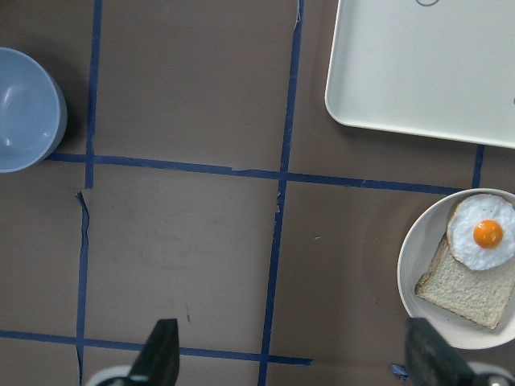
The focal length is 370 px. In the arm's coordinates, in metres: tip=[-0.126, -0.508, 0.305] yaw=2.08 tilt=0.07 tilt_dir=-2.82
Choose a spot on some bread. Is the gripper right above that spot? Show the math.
Bread: pixel (476, 295)
Spot straight below the gripper: (268, 228)
Error right in the image ≈ 0.254 m
Error up in the image ≈ -0.085 m
Image right, in the arm's axes = (cos(yaw), sin(yaw)) = (cos(2.08), sin(2.08)) = (-0.487, 0.873)
Image up, in the arm's axes = (-sin(yaw), cos(yaw)) = (-0.873, -0.487)
Move = error right × image right + error up × image up = 0.254 × (-0.487, 0.873) + (-0.085) × (-0.873, -0.487) = (-0.049, 0.263) m
Target = tip + move = (-0.126, -0.508) + (-0.049, 0.263) = (-0.175, -0.245) m
Length of the move = √((-0.049)² + 0.263²) = 0.268 m
Lined up (within 0.02 m)? 0.268 ≥ 0.02, so no
